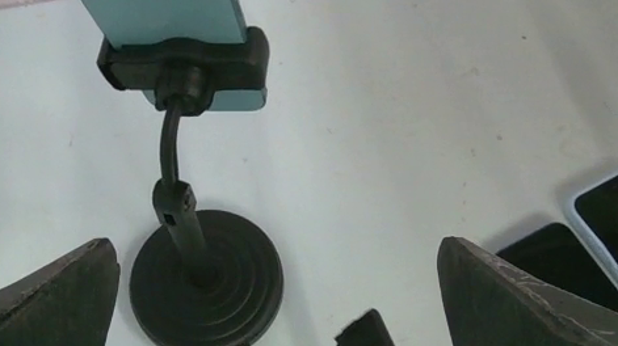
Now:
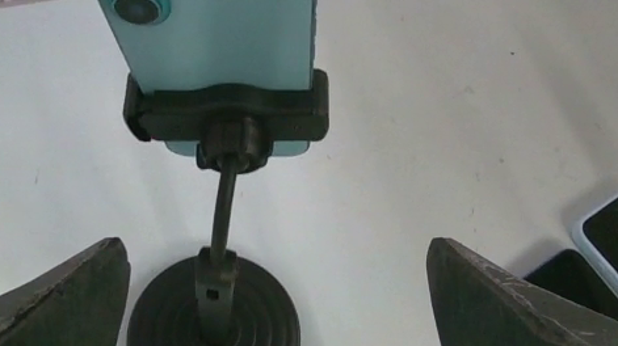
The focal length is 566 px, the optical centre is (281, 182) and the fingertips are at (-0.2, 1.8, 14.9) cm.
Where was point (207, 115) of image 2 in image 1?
[162, 65]
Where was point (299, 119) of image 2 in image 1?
[238, 70]
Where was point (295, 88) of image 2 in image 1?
[232, 42]
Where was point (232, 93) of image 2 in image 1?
[178, 45]
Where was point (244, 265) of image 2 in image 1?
[236, 219]
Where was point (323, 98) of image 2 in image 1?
[256, 51]
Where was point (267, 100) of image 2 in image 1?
[206, 50]
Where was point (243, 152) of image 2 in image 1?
[185, 94]
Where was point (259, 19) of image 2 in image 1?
out of view
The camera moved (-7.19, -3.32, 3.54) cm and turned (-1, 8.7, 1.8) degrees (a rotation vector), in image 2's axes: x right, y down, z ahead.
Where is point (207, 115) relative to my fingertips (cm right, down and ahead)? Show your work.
In image 1: (162, 65)
Lens distortion: small
Corrected for the turn = (162, 65) rotated by (1, -8.7, -1.8) degrees = (64, 54)
Parallax in x = 64 − 207 = -143 px
Pixels from centre = 64 − 281 = -217 px
Depth = (focal length × move right − pixels from centre × move ahead) ÷ parallax = (566 × (-7.19) − (-217) × 3.54) ÷ (-143) = (-4069.54 − (-768.18)) ÷ (-143) = -3301.36 ÷ (-143) = 23.1 cm
Right of the camera = (x − centre x) × depth ÷ focal length = (207 − 281) × 23.1 ÷ 566 = -3.0 cm
Down from the camera = (y − centre y) × depth ÷ focal length = (115 − 182) × 23.1 ÷ 566 = -2.7 cm
From the fingertips = (right, down, depth) − fingertips = (-3.0, -2.7, 23.1) − (-0.2, 1.8, 14.9) = (-2.8, -4.5, 8.2) cm
Is that point where the fingertips would close? no
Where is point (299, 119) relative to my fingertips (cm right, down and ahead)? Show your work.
In image 1: (238, 70)
Lens distortion: small
Corrected for the turn = (238, 70) rotated by (1, -8.7, -1.8) degrees = (146, 60)
Parallax in x = 146 − 299 = -153 px
Pixels from centre = 146 − 281 = -135 px
Depth = (focal length × move right − pixels from centre × move ahead) ÷ parallax = (566 × (-7.19) − (-135) × 3.54) ÷ (-153) = (-4069.54 − (-477.9)) ÷ (-153) = -3591.64 ÷ (-153) = 23.5 cm
Right of the camera = (x − centre x) × depth ÷ focal length = (299 − 281) × 23.5 ÷ 566 = 0.7 cm
Down from the camera = (y − centre y) × depth ÷ focal length = (119 − 182) × 23.5 ÷ 566 = -2.6 cm
From the fingertips = (right, down, depth) − fingertips = (0.7, -2.6, 23.5) − (-0.2, 1.8, 14.9) = (0.9, -4.4, 8.6) cm
Is that point where the fingertips would close? no
